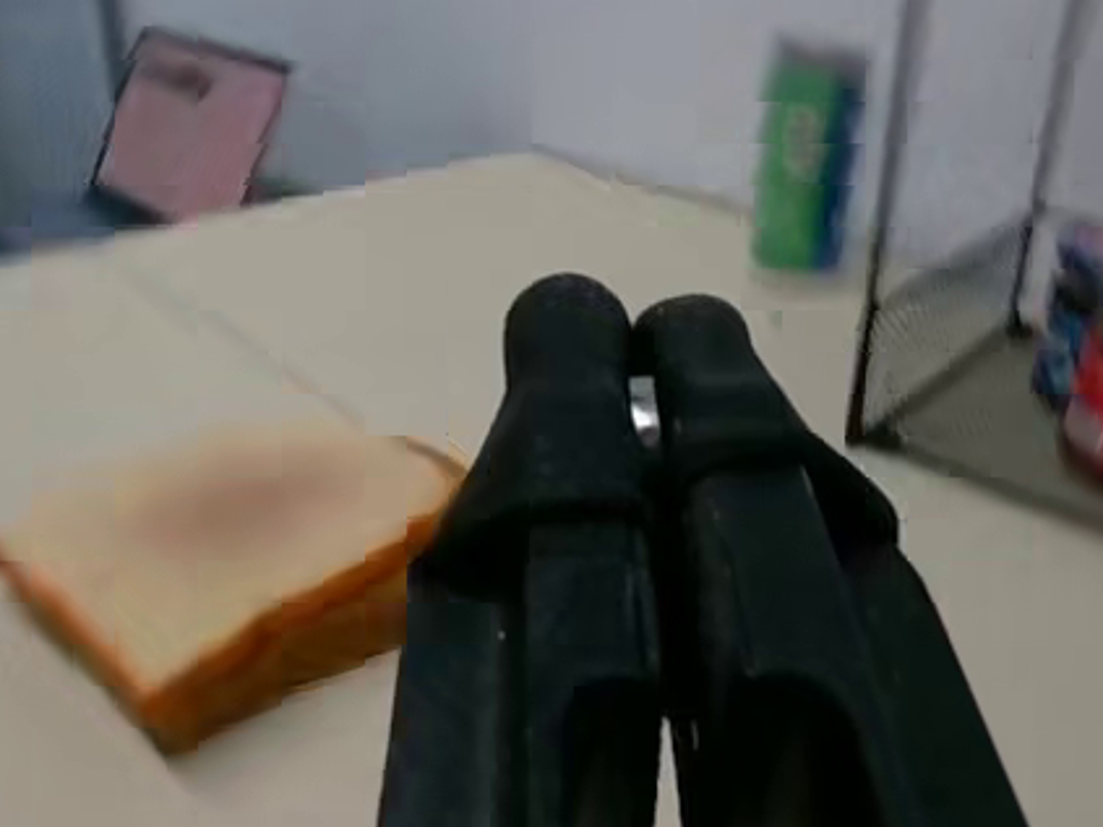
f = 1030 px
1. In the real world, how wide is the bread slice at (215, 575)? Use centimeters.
It measures about 13.6 centimeters.
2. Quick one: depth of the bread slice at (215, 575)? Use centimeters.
It's 30.3 centimeters away.
